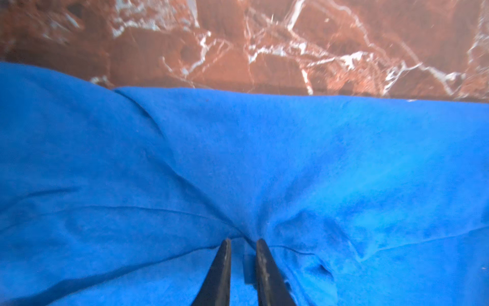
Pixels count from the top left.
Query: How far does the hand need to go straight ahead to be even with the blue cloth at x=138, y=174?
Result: About 0.9 in
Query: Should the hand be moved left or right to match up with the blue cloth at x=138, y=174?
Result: Left
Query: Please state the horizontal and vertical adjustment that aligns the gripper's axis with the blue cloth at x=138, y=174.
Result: Left: 2.4 in / up: 1.3 in
